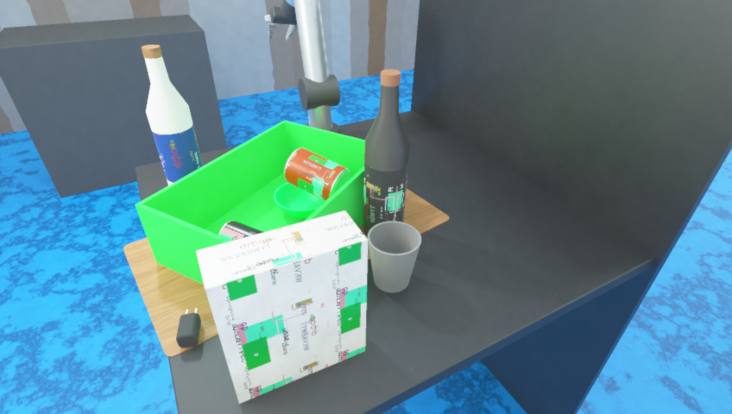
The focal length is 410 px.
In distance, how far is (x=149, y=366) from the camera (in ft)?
4.272

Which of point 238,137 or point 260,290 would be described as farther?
point 238,137

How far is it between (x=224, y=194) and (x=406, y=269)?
39.8 cm

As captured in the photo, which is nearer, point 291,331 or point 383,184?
point 291,331

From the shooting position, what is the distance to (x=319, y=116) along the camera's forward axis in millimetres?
1044

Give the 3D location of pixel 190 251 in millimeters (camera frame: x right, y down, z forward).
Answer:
(-270, 68, 628)

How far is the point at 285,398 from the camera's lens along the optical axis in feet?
1.672

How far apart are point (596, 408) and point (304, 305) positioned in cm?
116.5

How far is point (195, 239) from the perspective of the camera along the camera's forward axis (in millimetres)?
602

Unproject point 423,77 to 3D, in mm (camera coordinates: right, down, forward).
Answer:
(169, -382, 1203)

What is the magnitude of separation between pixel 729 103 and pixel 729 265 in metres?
1.585

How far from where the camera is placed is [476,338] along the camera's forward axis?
0.588 m

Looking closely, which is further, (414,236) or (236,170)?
(236,170)

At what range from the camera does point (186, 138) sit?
80.3 centimetres

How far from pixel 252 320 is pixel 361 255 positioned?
0.136 metres

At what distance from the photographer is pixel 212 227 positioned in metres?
0.783

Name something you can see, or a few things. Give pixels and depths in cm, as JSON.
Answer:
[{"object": "charger", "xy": [188, 329], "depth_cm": 56.0}, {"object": "can", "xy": [315, 173], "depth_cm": 75.2}, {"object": "box", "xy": [288, 300], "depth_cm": 44.7}, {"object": "bottle", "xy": [386, 158], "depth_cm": 66.1}]

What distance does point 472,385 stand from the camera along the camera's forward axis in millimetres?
1266
